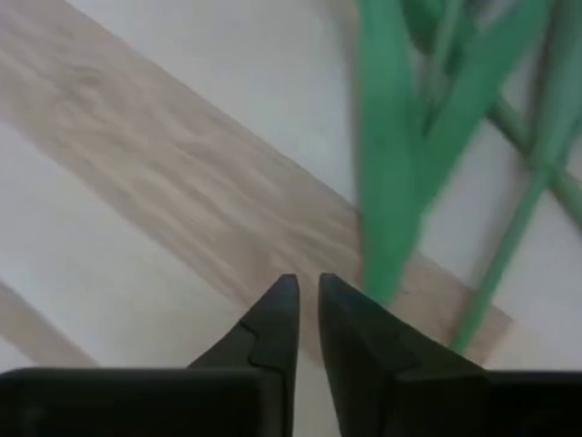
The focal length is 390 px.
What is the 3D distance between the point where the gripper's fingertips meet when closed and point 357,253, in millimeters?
21

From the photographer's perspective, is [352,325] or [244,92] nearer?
[352,325]

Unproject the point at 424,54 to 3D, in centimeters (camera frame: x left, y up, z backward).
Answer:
(-4.1, 5.0, -12.3)

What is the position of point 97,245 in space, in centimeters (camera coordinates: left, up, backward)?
(6.4, -0.9, -12.7)

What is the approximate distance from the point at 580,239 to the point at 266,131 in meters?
0.098

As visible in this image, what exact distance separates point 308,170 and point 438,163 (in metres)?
0.039

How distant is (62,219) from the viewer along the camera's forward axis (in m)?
0.128

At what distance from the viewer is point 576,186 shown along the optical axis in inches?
4.63

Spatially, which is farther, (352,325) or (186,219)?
(186,219)

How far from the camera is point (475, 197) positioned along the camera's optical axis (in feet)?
0.393

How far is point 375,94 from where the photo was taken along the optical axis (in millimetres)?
120

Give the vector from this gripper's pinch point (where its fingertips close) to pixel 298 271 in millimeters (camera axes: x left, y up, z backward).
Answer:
(2, 3, -13)

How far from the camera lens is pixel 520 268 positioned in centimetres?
11.8

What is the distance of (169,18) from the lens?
0.423 feet

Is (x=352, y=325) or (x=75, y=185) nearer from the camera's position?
(x=352, y=325)

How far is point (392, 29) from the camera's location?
0.121 m

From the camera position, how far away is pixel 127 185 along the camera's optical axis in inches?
5.00

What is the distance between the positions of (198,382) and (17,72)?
0.478 ft

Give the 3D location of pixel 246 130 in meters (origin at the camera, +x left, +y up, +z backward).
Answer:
(0.014, 0.028, -0.125)

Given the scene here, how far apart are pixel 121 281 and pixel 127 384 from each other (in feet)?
0.327

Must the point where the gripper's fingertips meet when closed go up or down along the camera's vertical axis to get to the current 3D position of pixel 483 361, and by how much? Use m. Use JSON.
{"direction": "down", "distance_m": 0.023}

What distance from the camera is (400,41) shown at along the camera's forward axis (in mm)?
120

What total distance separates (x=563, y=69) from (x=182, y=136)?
0.380 ft

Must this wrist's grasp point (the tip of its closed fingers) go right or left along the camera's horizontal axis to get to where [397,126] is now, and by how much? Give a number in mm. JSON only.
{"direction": "right", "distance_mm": 27}

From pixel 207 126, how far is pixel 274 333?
0.079m
